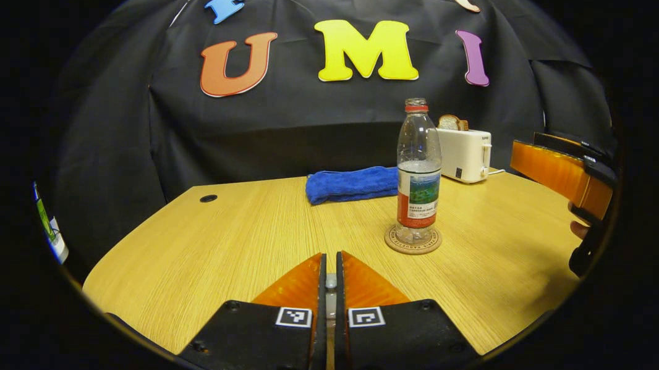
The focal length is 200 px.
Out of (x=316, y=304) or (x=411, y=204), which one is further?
(x=411, y=204)

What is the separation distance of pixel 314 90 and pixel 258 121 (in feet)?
0.677

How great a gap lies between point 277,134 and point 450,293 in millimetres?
598

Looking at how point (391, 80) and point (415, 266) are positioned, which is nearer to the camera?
point (415, 266)

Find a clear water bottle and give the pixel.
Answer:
(418,171)

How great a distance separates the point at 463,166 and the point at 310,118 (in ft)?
1.517

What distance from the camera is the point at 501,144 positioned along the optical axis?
1.810ft

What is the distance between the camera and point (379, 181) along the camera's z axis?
0.465 metres

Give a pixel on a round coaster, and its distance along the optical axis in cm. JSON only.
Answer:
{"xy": [413, 249], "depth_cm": 23.8}

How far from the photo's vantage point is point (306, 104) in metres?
0.553

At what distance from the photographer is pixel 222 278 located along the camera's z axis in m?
0.196

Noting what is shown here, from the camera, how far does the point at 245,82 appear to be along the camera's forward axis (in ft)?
1.753

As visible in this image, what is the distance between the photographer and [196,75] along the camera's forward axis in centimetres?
51.1

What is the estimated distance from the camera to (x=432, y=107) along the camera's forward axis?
561 millimetres

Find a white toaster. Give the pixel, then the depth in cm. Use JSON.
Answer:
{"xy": [465, 154], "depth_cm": 41.1}

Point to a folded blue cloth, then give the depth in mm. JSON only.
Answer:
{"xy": [352, 184], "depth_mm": 454}

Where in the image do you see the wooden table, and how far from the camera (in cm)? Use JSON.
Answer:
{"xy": [237, 239], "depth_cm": 29.2}

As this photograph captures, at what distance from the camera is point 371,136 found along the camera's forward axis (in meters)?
0.591

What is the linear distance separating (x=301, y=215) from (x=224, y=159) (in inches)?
16.19

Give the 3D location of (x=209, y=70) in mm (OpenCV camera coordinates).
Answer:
(-450, -470, 513)

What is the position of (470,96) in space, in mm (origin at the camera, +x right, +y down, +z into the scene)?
(532, -371, 535)
